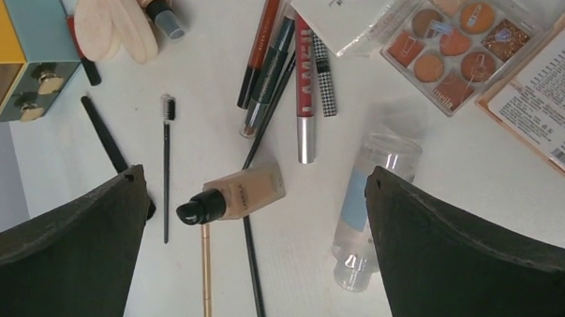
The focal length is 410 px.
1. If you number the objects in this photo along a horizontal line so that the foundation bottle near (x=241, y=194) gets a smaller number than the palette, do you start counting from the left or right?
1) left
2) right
1
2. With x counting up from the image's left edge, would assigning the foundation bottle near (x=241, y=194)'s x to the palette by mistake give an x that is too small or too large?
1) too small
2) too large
1
